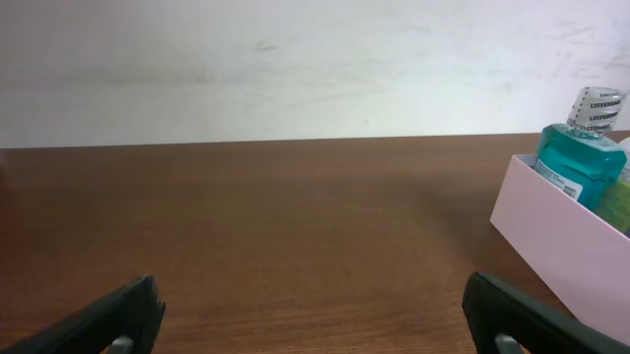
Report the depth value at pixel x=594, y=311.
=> Close to 10.5 in.
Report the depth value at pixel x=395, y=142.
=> Close to 24.4 in.
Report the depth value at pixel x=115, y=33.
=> Close to 20.7 in.
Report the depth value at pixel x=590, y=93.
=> Close to 10.7 in.
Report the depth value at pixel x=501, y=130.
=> Close to 25.5 in.
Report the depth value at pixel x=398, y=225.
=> Close to 15.5 in.
